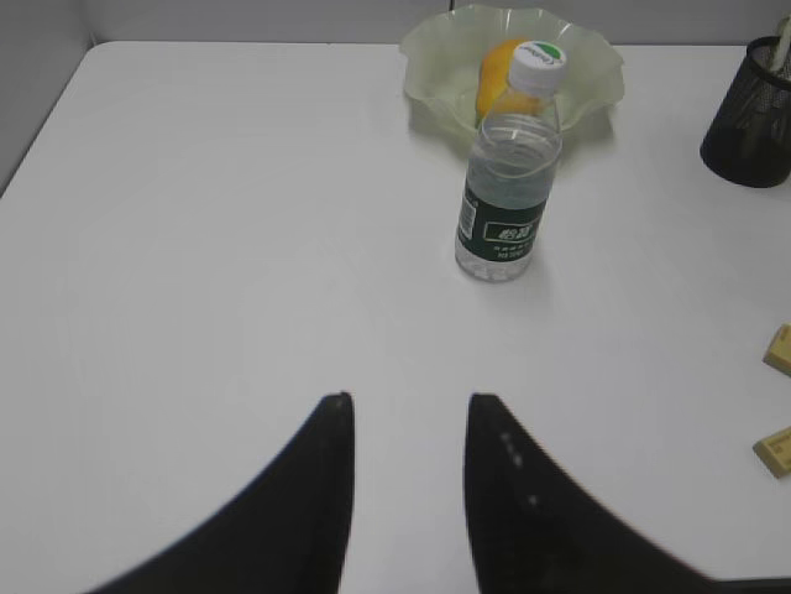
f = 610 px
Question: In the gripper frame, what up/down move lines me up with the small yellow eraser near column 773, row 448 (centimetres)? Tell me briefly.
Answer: It's 15.0 centimeters down.

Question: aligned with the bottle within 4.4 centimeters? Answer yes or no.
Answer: no

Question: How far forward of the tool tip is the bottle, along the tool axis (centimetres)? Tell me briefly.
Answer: About 27.4 centimeters, forward only.

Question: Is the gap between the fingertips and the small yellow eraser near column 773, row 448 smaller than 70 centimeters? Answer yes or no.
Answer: yes

